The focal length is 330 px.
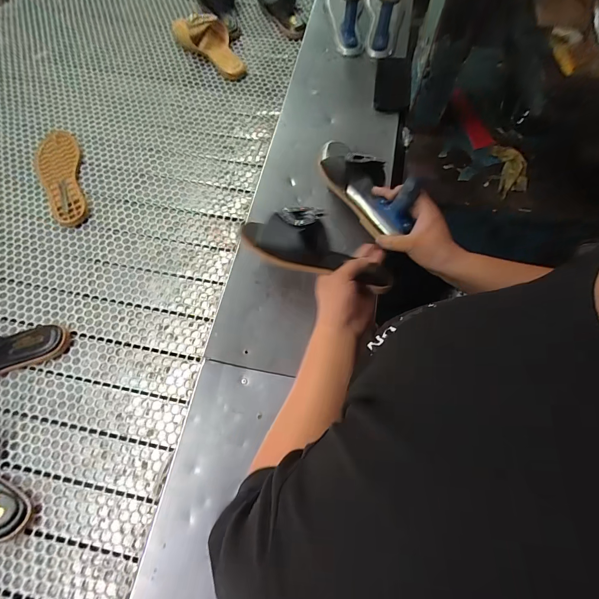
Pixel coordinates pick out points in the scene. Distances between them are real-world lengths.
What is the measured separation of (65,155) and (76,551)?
0.679 m

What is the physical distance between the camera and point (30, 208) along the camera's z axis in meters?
0.630

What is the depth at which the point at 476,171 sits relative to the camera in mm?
666

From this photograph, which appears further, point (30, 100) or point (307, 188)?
point (30, 100)

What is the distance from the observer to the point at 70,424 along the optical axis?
474 millimetres

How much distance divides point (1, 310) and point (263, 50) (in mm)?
752

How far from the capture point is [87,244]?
1.965 ft

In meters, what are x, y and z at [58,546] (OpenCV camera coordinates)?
(-0.307, 0.316, 0.413)

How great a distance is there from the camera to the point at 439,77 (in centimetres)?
59.6

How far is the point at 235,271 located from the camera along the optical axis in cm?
52.3

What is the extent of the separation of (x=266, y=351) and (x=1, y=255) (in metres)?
0.504

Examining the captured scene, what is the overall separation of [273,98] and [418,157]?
0.333m

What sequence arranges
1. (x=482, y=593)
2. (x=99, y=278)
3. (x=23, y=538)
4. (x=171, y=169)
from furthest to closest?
(x=171, y=169) → (x=99, y=278) → (x=23, y=538) → (x=482, y=593)

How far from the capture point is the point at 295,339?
0.487 meters

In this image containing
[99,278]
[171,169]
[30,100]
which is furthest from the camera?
[30,100]

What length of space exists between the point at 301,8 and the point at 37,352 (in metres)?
0.961

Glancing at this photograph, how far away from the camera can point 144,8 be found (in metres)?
0.886

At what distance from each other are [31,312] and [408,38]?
1.266m

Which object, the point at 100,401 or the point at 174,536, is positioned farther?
the point at 100,401

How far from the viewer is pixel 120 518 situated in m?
0.426

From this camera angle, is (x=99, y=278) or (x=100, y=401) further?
(x=99, y=278)

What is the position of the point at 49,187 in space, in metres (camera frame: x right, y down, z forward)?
(-0.466, -0.207, 0.643)

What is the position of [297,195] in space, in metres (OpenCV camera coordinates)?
(-0.003, -0.182, 0.601)
